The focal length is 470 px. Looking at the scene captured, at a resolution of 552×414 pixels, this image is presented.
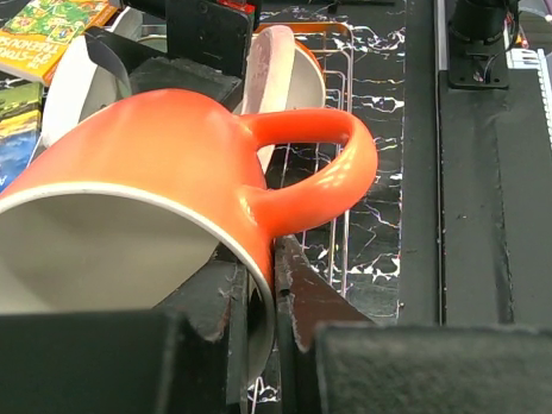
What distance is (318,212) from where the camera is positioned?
0.116m

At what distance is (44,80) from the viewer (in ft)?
2.093

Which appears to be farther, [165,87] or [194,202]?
[165,87]

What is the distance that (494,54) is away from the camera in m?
0.569

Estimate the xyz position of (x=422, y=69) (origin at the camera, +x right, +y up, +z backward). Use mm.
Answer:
(191, 179, -594)

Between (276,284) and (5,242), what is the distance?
0.256ft

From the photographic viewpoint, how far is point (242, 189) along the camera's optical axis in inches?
4.75

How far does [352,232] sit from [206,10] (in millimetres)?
312

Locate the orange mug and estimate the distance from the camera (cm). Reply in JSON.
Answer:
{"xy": [142, 162], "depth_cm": 10.5}

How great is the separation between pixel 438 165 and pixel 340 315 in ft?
1.576

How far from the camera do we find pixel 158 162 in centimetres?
10.8

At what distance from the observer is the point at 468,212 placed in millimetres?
490

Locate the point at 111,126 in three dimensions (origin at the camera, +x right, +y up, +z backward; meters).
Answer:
(-0.043, 0.021, -0.120)

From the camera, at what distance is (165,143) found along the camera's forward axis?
0.382 ft

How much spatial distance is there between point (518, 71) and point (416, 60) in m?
0.123

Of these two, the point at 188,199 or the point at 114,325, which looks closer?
the point at 114,325

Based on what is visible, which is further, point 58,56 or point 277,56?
point 58,56

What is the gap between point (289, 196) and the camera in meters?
0.118
